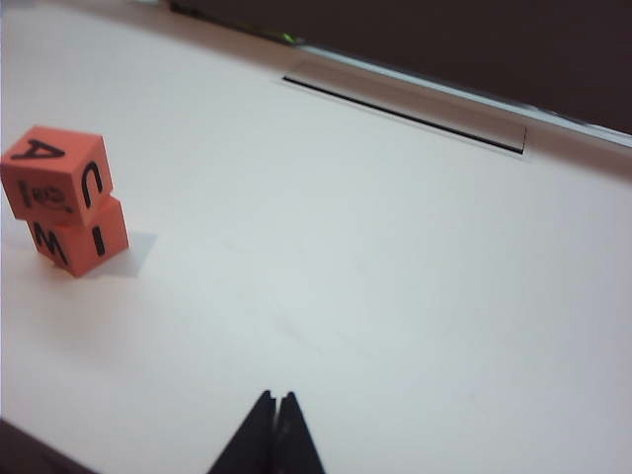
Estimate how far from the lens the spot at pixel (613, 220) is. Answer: About 53.2cm
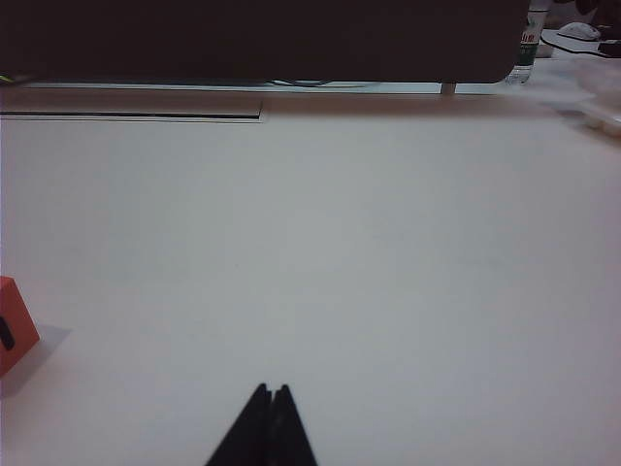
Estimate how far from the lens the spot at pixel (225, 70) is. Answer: About 71.6cm
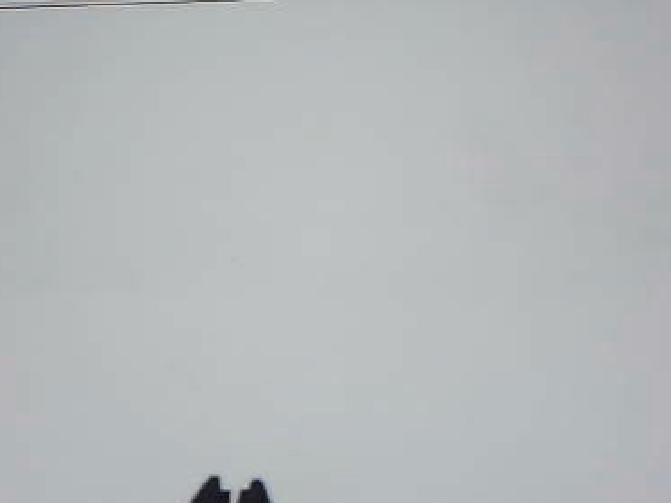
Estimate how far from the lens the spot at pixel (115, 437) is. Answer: About 28.1cm
